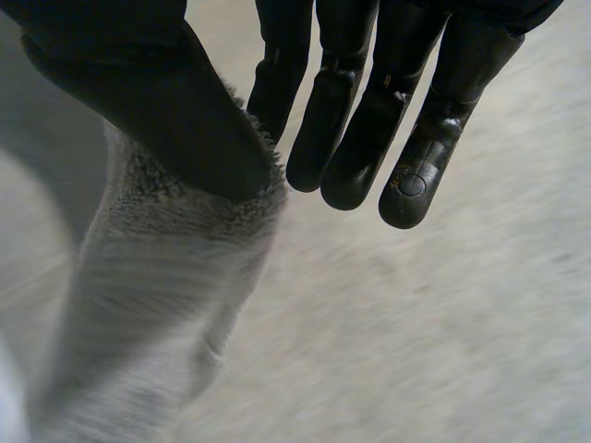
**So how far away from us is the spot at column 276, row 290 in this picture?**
About 23.2 in.

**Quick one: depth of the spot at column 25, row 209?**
About 23.0 in.

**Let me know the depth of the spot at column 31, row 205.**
About 23.0 in.

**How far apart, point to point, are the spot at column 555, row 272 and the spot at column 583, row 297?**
About 2.4 in.

